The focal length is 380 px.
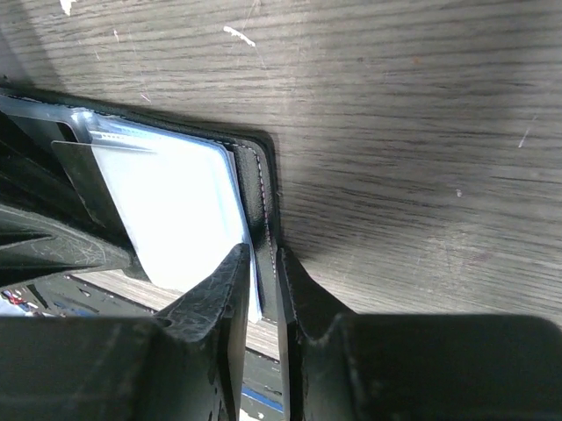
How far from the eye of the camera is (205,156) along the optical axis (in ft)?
0.403

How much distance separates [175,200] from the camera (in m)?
0.143

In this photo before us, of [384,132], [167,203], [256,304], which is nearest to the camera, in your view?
[384,132]

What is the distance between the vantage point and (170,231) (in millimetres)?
157

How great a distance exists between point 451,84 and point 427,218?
0.040 meters

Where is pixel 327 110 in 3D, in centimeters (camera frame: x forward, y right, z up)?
(10.2, 1.2, 2.7)

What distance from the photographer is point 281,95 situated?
0.106m

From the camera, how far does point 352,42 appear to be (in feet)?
0.289

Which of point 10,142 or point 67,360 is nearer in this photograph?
point 67,360

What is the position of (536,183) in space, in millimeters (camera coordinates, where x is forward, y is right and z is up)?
(89, 59, 6)

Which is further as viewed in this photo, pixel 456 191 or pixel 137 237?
pixel 137 237

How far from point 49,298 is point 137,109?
335 millimetres

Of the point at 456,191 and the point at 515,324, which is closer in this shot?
the point at 515,324

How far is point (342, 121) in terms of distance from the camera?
0.334 feet

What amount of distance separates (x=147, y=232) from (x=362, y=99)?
109mm

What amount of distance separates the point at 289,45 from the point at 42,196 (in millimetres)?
120

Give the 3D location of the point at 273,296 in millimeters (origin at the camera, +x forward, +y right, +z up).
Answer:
(166, -3, -38)

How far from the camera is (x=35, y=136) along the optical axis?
0.160 meters

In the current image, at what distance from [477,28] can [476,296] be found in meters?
0.079

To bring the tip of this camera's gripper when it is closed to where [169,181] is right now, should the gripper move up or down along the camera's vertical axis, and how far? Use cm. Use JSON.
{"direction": "up", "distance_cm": 2.8}

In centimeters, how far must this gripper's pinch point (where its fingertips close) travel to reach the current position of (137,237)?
6.0

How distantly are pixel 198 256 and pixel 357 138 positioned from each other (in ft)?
0.297

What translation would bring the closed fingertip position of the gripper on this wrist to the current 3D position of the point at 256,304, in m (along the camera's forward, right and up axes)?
(0.017, -0.003, -0.024)

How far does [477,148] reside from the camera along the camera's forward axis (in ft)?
0.296

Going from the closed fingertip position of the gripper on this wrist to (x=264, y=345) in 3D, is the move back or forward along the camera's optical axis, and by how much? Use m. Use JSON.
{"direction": "forward", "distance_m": 0.066}

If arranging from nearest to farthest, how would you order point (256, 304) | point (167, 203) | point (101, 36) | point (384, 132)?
point (384, 132)
point (101, 36)
point (167, 203)
point (256, 304)

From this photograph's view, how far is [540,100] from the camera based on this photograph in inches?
3.08
